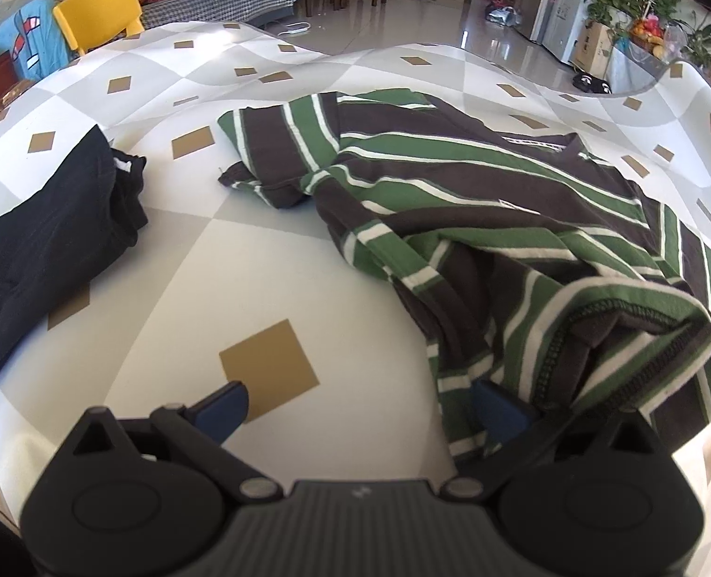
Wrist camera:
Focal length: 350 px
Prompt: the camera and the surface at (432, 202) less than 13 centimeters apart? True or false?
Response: False.

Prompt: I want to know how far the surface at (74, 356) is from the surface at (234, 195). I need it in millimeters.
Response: 166 millimeters.

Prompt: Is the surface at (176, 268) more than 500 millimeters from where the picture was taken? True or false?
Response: False.

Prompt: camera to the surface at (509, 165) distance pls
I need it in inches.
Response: 10.9 inches.

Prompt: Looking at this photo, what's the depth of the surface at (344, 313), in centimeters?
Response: 19.4 centimeters.

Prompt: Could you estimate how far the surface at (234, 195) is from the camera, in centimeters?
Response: 25.1 centimeters.

